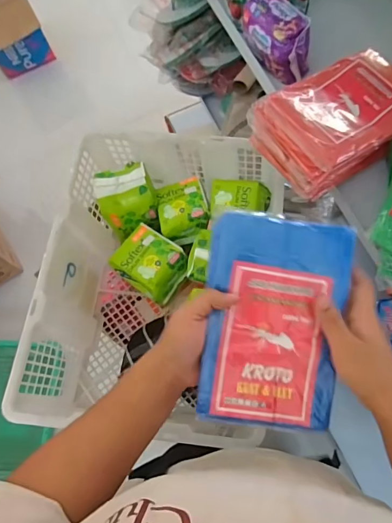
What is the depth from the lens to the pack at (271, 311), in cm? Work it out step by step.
Opposite edges: (284, 218), (260, 425)
Physical size parallel to the image plane ≈ 20.2 cm
Size in the image = √((284 − 260)² + (425 − 218)²) = 208 px
Focal length ≈ 400 px
Distance from the camera = focal length × physical size / size in the image = 400 × 20.2 / 208 = 38.8 cm
